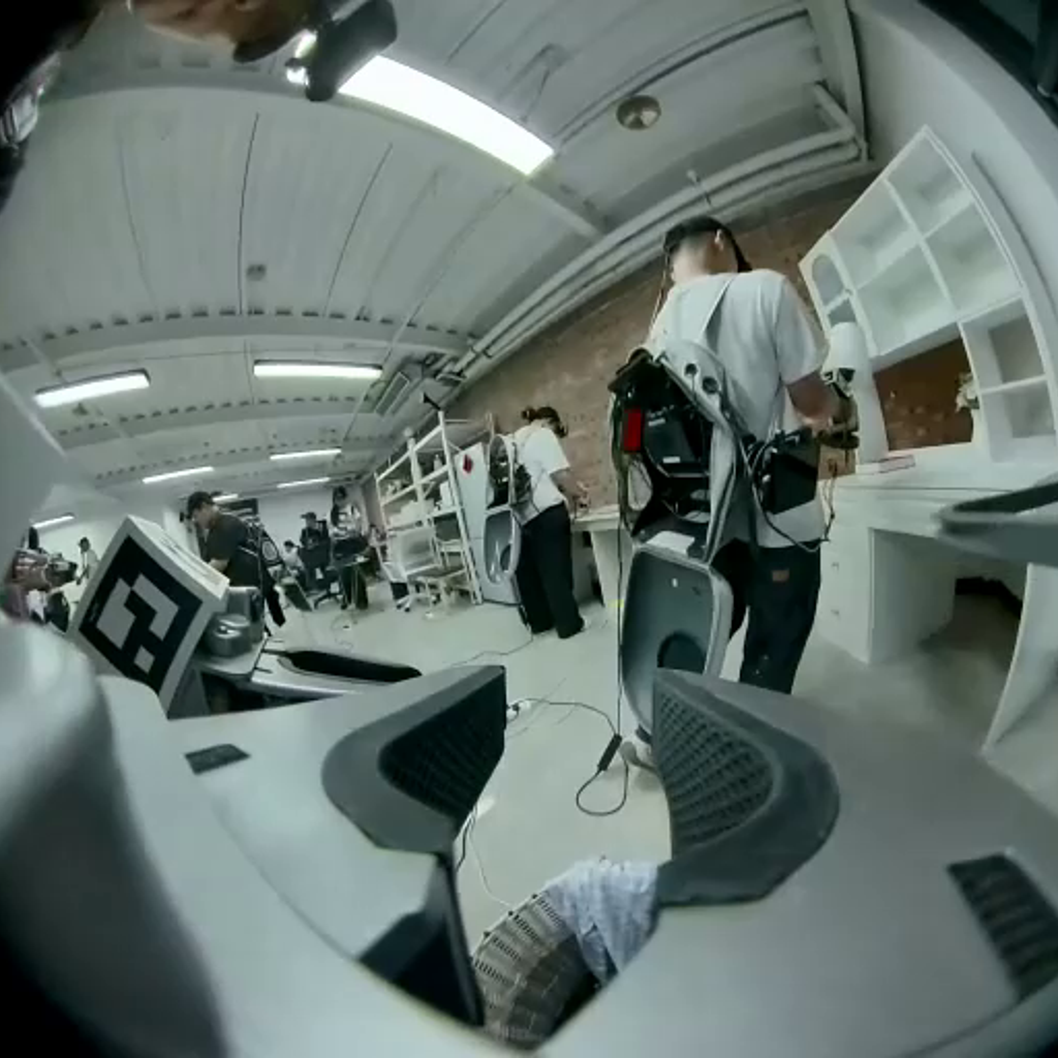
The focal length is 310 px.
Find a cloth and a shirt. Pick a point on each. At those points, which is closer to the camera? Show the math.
Cloth: pixel (540, 453), depth: about 184.3 cm
Shirt: pixel (761, 331), depth: about 51.4 cm
Depths: 51.4 < 184.3
Closer: shirt
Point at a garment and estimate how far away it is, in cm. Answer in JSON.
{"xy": [544, 579], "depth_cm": 195.7}
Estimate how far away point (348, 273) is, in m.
1.724
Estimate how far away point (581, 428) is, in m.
2.681
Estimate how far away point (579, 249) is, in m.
2.159
